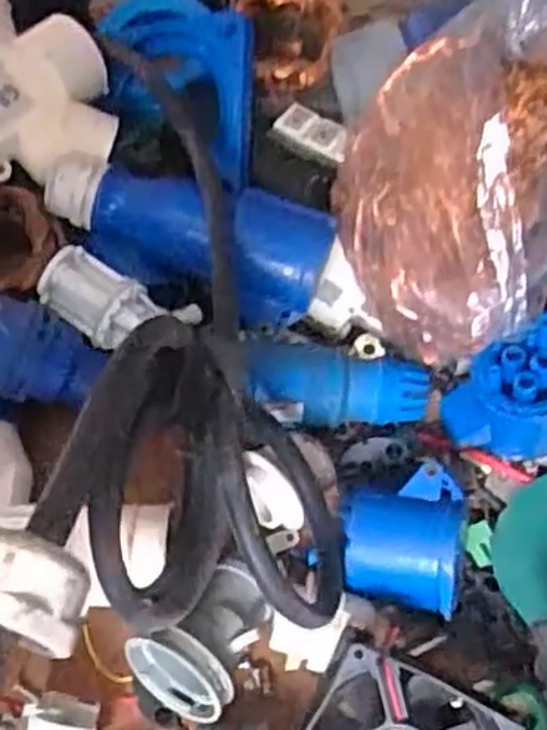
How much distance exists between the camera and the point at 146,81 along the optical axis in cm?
52.9

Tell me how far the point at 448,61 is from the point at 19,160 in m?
0.23

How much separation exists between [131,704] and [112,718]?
1.2cm

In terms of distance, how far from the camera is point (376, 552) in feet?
1.36

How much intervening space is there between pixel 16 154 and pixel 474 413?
271mm

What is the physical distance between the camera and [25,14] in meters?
0.51

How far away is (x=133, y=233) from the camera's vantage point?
465 mm

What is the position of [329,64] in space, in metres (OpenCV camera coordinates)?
(0.030, -0.167, 0.523)

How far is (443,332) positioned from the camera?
1.417 feet

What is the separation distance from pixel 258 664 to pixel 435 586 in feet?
0.31

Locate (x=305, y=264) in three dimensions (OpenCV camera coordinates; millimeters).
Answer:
(15, -48, 452)

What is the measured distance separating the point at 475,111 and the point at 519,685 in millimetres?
257

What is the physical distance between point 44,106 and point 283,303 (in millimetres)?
166

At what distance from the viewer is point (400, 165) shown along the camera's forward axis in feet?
1.35

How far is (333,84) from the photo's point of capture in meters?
0.53

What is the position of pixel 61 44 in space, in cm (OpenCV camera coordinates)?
(-11.3, -16.8, 48.4)

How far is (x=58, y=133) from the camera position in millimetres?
478

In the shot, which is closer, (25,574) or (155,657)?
(25,574)

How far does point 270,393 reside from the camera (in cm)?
43.5
